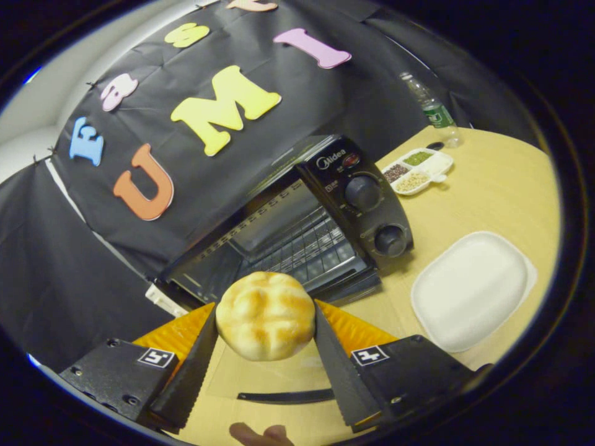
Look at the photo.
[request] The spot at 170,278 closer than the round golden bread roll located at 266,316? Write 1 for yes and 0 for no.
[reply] 0
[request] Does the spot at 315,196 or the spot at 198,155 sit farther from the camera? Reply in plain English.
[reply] Comparing the spot at 198,155 and the spot at 315,196, the more distant object is the spot at 198,155.
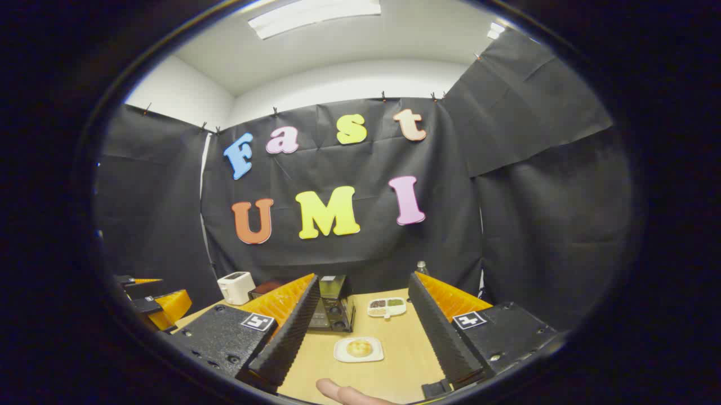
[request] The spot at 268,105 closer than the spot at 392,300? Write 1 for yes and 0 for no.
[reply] 0
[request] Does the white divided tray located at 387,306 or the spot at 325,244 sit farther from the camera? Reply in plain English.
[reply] Comparing the spot at 325,244 and the white divided tray located at 387,306, the more distant object is the spot at 325,244.
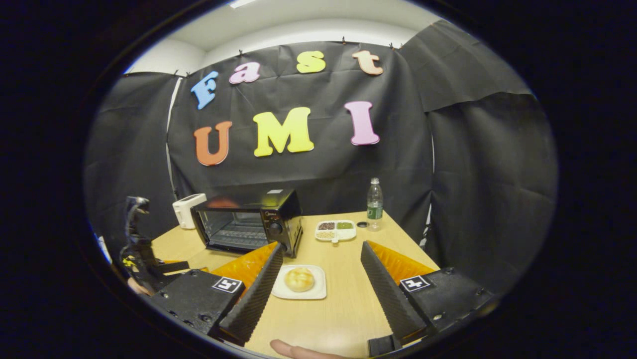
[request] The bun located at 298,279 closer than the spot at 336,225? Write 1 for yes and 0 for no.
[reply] 1
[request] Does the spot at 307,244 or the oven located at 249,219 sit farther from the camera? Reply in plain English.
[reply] Comparing the oven located at 249,219 and the spot at 307,244, the more distant object is the oven located at 249,219.
